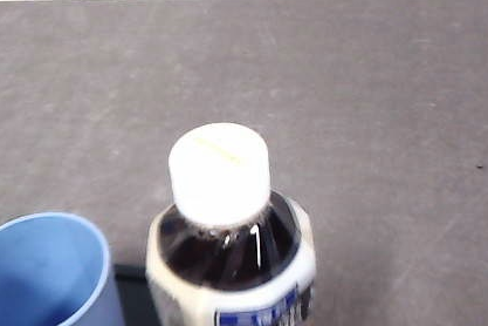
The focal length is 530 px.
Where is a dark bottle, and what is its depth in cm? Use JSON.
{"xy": [235, 301], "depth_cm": 17.1}
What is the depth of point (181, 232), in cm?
17.7
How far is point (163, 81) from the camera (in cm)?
54.6
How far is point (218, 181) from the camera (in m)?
0.157
